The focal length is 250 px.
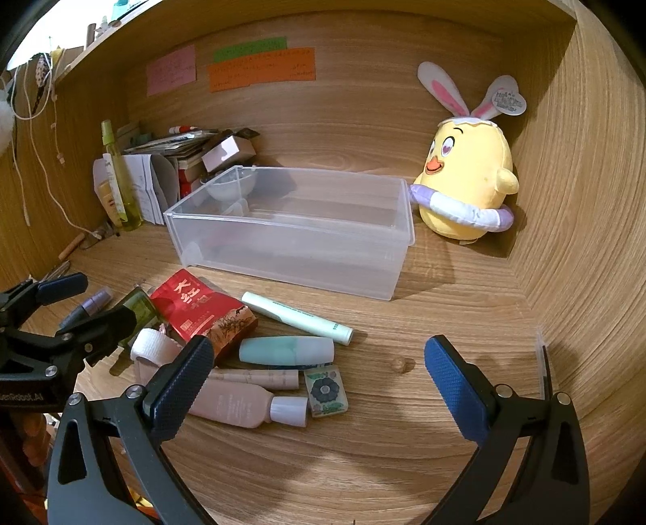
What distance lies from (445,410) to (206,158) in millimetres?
474

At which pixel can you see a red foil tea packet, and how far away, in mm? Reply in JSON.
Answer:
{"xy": [194, 311], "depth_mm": 199}

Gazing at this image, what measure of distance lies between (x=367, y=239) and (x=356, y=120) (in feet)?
0.919

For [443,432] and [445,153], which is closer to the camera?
[443,432]

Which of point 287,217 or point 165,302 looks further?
point 287,217

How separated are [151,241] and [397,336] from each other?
38.2cm

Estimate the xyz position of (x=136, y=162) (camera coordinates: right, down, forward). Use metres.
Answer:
(-0.306, -0.176, 0.308)

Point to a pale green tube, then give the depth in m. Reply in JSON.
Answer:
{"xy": [297, 318], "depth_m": 0.208}

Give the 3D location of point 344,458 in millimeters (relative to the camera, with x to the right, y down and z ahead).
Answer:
(17, 124, 127)

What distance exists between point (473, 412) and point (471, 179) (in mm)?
268

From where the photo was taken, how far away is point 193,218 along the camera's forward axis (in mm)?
230

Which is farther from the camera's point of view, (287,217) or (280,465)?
(287,217)

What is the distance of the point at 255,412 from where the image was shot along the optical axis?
0.140 metres

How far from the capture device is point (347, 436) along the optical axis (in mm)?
140

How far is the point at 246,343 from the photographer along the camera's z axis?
18.0cm

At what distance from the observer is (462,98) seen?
0.284 meters

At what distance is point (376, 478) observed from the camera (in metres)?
0.114

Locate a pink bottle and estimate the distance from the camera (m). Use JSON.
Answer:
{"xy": [238, 404], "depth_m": 0.145}

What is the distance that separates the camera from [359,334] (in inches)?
8.29

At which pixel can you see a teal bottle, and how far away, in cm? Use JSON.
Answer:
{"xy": [287, 350], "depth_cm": 17.5}

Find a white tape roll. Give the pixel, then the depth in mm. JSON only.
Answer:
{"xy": [152, 345], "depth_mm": 154}

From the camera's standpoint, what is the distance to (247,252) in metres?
0.245

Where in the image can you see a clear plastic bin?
(291, 246)
